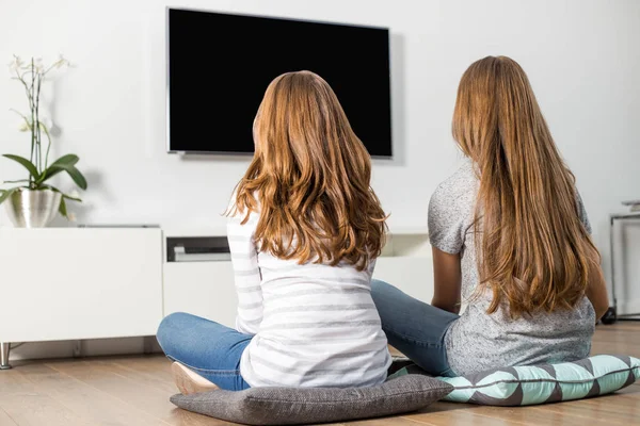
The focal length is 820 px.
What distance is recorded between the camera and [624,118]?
5.18 metres

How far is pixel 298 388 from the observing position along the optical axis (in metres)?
1.80

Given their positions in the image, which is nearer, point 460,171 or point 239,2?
point 460,171

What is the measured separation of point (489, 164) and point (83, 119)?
93.7 inches

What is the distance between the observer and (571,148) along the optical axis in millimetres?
4984

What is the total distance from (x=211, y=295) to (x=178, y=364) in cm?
157

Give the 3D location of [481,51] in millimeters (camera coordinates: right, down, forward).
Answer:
(924, -924, 4711)

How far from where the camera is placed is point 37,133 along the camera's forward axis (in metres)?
3.71

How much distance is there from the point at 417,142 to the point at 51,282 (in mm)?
2109

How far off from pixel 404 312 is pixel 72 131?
86.3 inches

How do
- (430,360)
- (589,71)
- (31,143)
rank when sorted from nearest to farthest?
(430,360)
(31,143)
(589,71)

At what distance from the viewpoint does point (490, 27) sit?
4742 millimetres

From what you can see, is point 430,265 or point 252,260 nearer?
point 252,260

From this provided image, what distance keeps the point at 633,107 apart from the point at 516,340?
364 cm

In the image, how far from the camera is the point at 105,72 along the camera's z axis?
3869mm

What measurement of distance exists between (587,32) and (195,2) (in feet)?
8.17

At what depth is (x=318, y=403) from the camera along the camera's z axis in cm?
176

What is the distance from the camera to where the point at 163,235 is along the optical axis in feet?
11.8

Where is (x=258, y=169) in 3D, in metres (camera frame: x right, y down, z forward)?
(-0.14, -0.10, 1.88)

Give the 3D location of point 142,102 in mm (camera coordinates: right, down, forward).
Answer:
(-846, -526, 3924)

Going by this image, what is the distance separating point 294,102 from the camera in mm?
1854

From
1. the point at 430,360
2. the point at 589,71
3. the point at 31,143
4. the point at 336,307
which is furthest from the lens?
the point at 589,71
